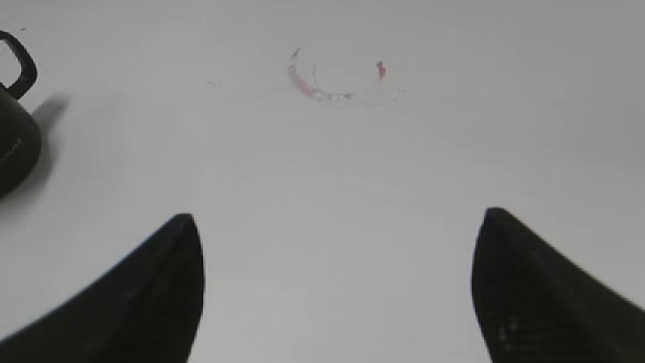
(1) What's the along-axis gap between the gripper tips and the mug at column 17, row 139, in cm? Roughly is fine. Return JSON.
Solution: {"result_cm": 25}
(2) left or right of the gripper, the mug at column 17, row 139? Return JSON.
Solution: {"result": "left"}
